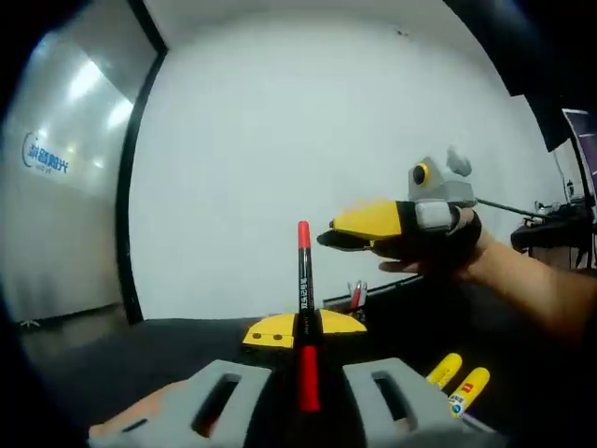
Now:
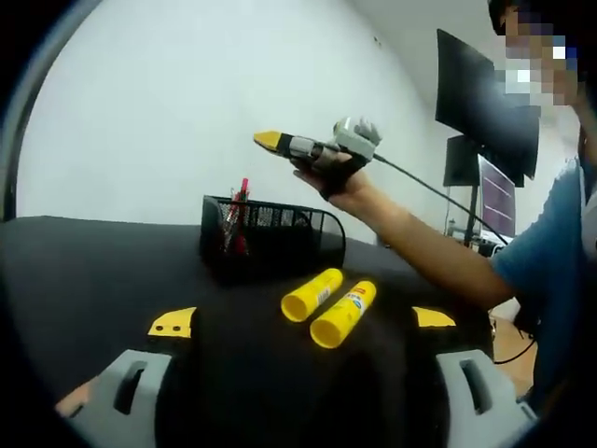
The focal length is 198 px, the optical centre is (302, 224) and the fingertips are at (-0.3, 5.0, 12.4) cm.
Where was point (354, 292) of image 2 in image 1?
[460, 392]
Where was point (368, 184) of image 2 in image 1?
[490, 240]
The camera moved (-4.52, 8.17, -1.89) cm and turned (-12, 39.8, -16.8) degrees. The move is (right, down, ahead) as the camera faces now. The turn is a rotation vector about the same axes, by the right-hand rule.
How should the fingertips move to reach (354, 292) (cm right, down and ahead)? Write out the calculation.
Match in image 1: (460, 392)
Lens distortion: too large to triangulate
Estimated depth ≈ 19.5 cm
Right of the camera ≈ 5.5 cm
Down from the camera ≈ 7.2 cm
From the fingertips = (right, down, depth) − fingertips = (5.5, 7.2, 19.5) − (-0.3, 5.0, 12.4) = (5.8, 2.2, 7.1) cm
Is that point where the fingertips would close? no
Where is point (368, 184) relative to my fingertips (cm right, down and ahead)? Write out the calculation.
Match in image 1: (490, 240)
Lens distortion: too large to triangulate
Estimated depth ≈ 27.6 cm
Right of the camera ≈ 9.8 cm
Down from the camera ≈ -5.9 cm
From the fingertips = (right, down, depth) − fingertips = (9.8, -5.9, 27.6) − (-0.3, 5.0, 12.4) = (10.1, -10.9, 15.2) cm
Is that point where the fingertips would close? no
